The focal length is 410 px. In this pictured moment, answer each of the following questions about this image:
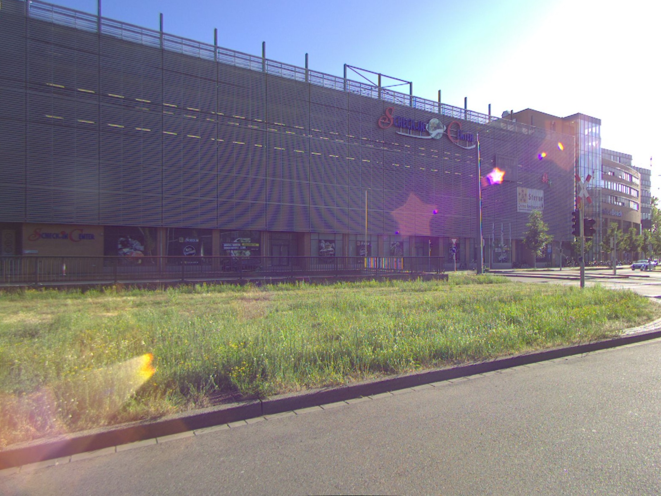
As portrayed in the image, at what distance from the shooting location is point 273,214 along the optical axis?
1867 inches

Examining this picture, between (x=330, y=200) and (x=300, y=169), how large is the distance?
203 inches

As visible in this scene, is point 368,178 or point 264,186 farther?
point 368,178

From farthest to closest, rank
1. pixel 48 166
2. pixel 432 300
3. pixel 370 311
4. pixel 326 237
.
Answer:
pixel 326 237, pixel 48 166, pixel 432 300, pixel 370 311

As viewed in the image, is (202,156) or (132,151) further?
(202,156)

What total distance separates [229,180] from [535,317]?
41.0m

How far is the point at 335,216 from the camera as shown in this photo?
51132mm

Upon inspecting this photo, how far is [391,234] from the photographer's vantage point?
55780mm

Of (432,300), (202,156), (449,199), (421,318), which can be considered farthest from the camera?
(449,199)

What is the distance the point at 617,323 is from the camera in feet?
27.1

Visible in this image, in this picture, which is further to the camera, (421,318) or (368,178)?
(368,178)

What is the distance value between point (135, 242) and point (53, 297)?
29534 millimetres

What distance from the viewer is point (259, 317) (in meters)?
8.60

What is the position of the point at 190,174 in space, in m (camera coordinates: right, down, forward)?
(-14.56, -7.34, 43.49)

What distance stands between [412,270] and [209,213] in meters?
25.7

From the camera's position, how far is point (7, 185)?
36373 millimetres

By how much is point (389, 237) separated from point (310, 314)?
46319mm

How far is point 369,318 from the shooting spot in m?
8.73

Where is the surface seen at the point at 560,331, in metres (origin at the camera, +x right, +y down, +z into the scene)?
(4.25, 1.49, 7.27)

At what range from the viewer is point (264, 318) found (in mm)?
8965

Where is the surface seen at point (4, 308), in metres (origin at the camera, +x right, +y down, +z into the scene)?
(-8.26, 1.48, 10.85)

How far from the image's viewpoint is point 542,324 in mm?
7383

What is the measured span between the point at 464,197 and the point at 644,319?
5540 centimetres
